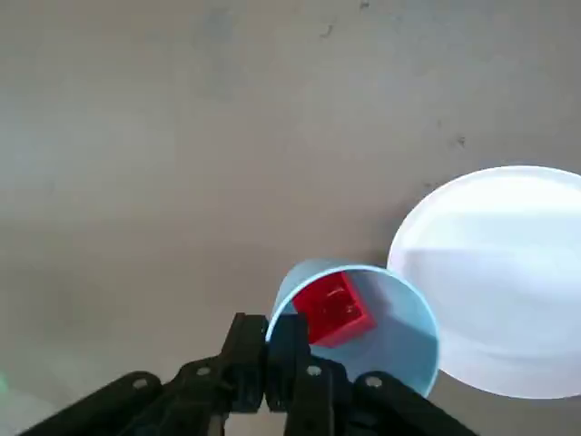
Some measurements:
- 3D distance between point (56, 203) and point (400, 84) (cm): 50.7
- camera-nearest of point (145, 141) and point (395, 111): point (395, 111)
- dist point (65, 102) to point (395, 111) (cm): 43.3
